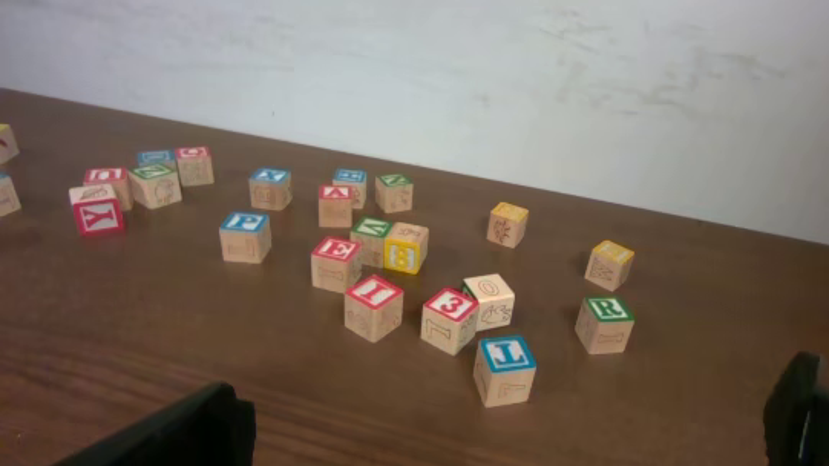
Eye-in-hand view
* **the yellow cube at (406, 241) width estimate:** 35 mm.
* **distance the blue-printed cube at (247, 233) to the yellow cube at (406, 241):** 127 mm.
